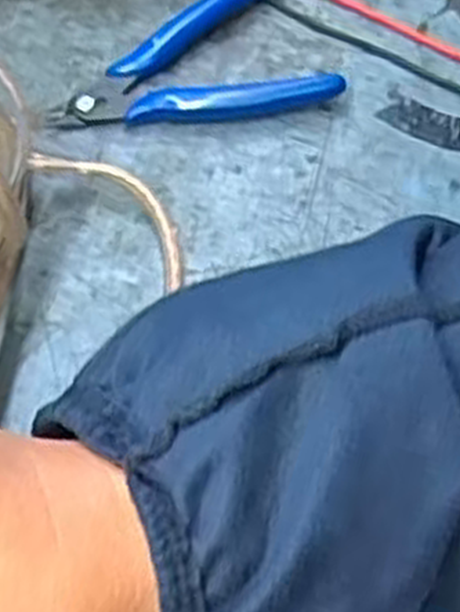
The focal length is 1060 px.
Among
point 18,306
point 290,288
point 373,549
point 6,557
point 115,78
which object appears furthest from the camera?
point 115,78

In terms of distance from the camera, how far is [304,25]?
477mm

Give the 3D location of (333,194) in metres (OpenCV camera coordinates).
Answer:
(0.042, -0.045, 0.426)

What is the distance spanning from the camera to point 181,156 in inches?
17.39

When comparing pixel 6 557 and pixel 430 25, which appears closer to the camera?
pixel 6 557

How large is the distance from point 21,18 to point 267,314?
0.279 meters

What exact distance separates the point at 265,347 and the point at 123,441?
41 mm

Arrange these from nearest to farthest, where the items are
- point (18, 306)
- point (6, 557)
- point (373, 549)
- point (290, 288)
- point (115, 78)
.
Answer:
point (6, 557), point (373, 549), point (290, 288), point (18, 306), point (115, 78)

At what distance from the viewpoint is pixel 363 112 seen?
44.7cm

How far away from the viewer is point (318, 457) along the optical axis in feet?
0.835

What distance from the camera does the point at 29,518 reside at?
23.1 centimetres

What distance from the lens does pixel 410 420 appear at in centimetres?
26.3

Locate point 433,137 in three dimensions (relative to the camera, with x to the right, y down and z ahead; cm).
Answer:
(8.4, -7.0, 43.7)

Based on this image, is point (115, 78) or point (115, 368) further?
point (115, 78)

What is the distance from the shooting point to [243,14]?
18.80 inches

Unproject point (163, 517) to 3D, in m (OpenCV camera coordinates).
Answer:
(-0.015, 0.047, 0.246)

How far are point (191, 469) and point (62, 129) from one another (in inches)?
9.42

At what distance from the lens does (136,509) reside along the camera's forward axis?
245 millimetres

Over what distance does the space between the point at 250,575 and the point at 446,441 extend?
0.058 m

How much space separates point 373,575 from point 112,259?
0.640ft

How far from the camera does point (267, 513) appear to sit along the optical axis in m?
0.252

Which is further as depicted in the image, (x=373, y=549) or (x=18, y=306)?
(x=18, y=306)

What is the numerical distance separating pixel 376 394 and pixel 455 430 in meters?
0.022
